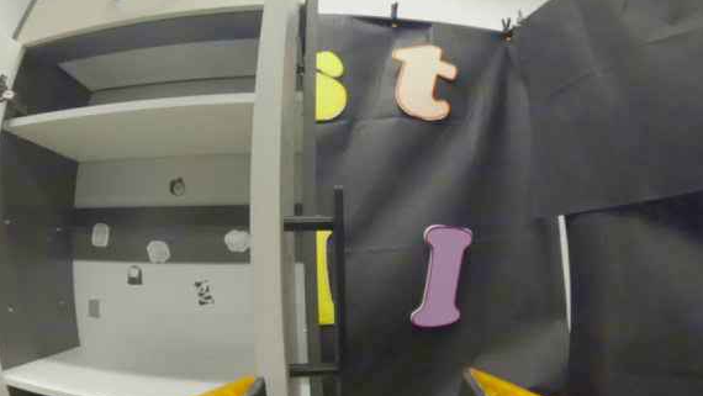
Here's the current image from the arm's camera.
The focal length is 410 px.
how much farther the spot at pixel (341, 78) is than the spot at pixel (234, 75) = 0.340 meters
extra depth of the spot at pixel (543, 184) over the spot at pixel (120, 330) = 0.293 meters
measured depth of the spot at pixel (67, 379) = 0.445 meters
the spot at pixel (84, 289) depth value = 0.670 meters
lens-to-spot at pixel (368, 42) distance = 1.113 meters
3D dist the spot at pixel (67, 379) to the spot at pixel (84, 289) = 0.271 meters
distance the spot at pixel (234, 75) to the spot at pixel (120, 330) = 0.629 meters
